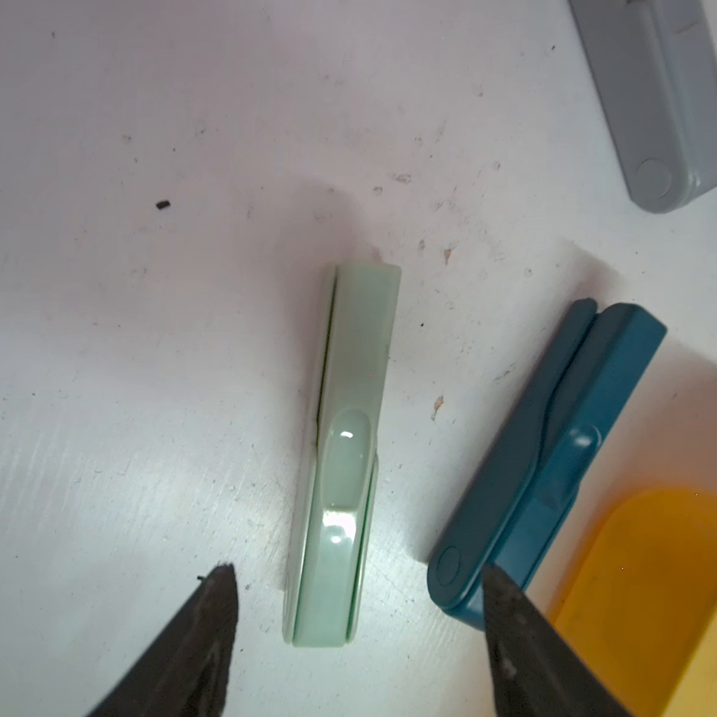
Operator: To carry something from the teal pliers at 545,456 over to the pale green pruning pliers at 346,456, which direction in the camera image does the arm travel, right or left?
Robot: left
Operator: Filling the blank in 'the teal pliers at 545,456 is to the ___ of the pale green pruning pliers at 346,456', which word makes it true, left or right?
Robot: right
